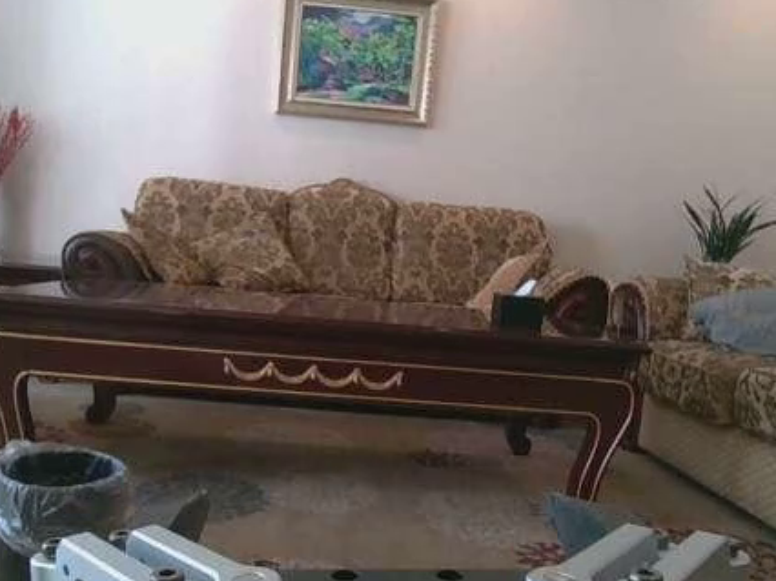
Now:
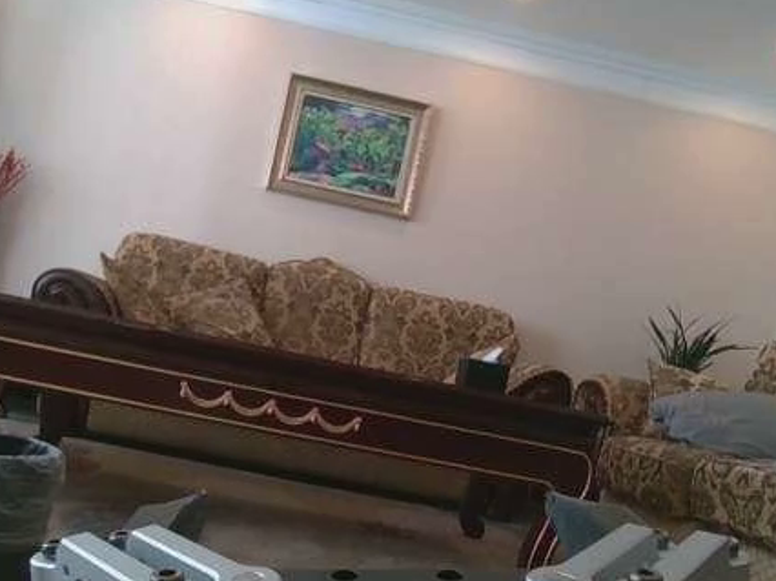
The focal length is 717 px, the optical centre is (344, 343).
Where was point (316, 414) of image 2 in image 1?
[357, 374]
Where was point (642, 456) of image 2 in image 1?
[683, 364]
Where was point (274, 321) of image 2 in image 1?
[301, 252]
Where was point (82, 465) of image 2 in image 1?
[139, 428]
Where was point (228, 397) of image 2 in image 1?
[271, 368]
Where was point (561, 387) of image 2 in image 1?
[598, 290]
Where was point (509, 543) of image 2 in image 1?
[556, 453]
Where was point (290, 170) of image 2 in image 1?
[298, 89]
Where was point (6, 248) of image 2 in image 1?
[27, 208]
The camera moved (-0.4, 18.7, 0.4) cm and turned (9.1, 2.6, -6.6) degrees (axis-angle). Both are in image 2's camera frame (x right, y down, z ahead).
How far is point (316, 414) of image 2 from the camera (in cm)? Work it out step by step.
Same point in image 1: (357, 374)
Lens distortion: small
With the camera's turn undone = (357, 374) rotated by (-9.1, -2.6, 6.6) degrees = (314, 489)
Shift in y = 489 - 414 = 75 px
Pixels from centre = 489 - 343 = 146 px
Depth = (focal length * move down - pixels from centre * move ahead) / shift = (717 * 18.7 - 146 * 0.4) / 75 = (13407.9 - 58.4) / 75 = 13349.5 / 75 = 178.0 cm
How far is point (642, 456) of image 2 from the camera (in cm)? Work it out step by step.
Same point in image 1: (683, 364)
Lens distortion: small
With the camera's turn undone = (683, 364) rotated by (-9.1, -2.6, 6.6) degrees = (640, 515)
Shift in y = 515 - 456 = 59 px
Pixels from centre = 515 - 343 = 172 px
Depth = (focal length * move down - pixels from centre * move ahead) / shift = (717 * 18.7 - 172 * 0.4) / 59 = (13407.9 - 68.8) / 59 = 13339.1 / 59 = 226.1 cm
